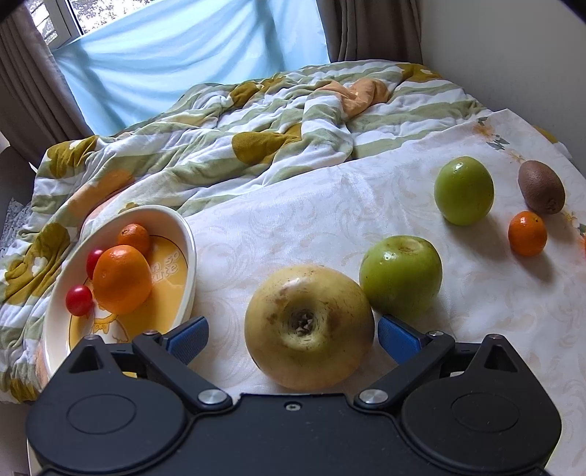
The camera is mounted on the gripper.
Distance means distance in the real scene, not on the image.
The direct distance between point (244, 89) and point (258, 156) works out to 49.1cm.
The camera depth at point (240, 60) is 104.6cm.
For point (432, 400) versus point (431, 241), the deeper object is point (431, 241).
The depth of point (361, 397) is 6.1cm.
The distance between the camera and point (258, 156) comes out to 57.5cm.
From point (432, 400) to point (240, 60) it is 141.7cm.
The distance between the lens and point (244, 89) is 85.7cm.
